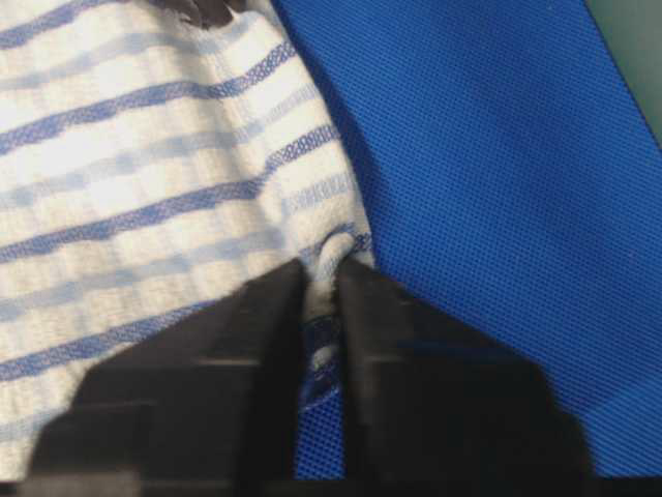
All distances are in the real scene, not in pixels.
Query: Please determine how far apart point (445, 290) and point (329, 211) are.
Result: Close to 35 millimetres.
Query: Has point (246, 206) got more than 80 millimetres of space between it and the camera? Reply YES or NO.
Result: YES
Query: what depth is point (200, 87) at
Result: I'd say 173 millimetres.
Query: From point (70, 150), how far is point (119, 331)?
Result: Looks like 47 millimetres.
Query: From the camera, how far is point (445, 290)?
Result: Approximately 169 millimetres.
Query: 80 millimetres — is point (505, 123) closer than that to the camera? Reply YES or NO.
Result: NO
